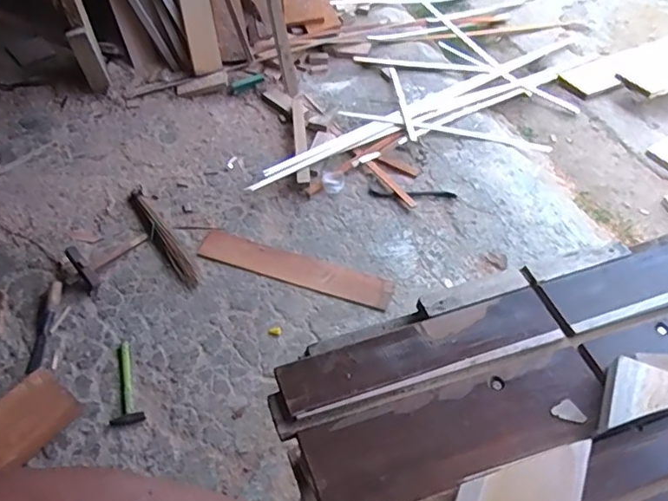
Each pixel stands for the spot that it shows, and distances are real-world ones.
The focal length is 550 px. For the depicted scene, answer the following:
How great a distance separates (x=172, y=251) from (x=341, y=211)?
0.572 m

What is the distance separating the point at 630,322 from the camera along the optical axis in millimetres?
691

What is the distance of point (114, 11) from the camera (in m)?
2.081

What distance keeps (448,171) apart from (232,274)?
0.856 m

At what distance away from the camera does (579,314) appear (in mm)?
693

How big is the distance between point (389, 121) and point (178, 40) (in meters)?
0.929

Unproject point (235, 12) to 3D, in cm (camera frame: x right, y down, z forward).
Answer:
(-40.1, -95.2, 222.1)

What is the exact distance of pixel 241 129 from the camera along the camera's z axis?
2.111 m

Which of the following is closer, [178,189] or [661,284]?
[661,284]

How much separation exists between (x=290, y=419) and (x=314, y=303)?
3.441ft

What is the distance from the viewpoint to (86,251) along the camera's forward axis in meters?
1.704

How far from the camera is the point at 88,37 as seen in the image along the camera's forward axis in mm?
1978

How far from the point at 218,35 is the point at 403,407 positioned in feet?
6.557

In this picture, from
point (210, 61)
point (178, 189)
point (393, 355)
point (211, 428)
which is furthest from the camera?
point (210, 61)

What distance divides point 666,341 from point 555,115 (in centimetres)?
184.0

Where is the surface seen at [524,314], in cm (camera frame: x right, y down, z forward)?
(23.0, 7.9, 69.0)

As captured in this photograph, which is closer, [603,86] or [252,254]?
[252,254]

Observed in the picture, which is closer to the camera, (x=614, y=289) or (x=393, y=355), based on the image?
(x=393, y=355)

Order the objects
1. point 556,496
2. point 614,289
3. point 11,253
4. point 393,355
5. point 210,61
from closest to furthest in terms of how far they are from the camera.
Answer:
point 556,496, point 393,355, point 614,289, point 11,253, point 210,61

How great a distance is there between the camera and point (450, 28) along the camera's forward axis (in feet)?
8.394

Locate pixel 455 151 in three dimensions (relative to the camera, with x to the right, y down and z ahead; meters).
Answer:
(0.431, -0.357, 2.050)

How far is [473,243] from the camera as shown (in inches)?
70.36

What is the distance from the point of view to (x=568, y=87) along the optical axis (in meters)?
2.409
